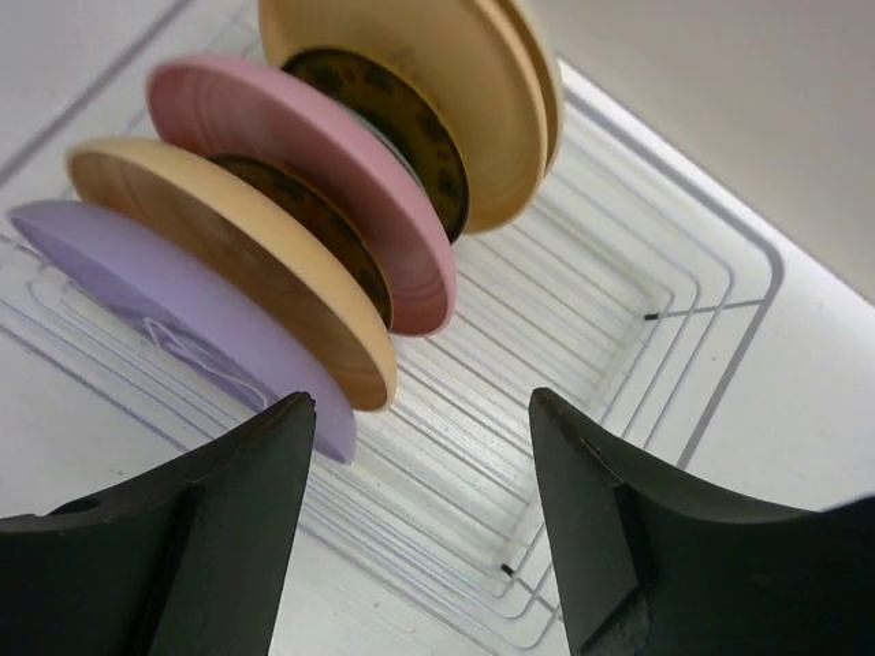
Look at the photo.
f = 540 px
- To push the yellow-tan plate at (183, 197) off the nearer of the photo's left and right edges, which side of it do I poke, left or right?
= right
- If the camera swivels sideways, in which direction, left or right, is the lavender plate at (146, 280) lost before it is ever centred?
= right
